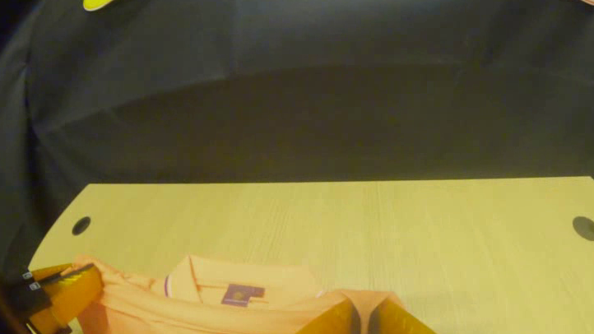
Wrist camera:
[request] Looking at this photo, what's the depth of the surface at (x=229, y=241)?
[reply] 293 millimetres.
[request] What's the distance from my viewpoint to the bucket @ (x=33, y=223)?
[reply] Not in frame.
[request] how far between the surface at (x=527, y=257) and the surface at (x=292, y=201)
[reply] 298 millimetres.
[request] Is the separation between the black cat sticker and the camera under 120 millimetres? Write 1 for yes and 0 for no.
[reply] Not in frame.
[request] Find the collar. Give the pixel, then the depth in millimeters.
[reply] (x=229, y=277), 237 millimetres
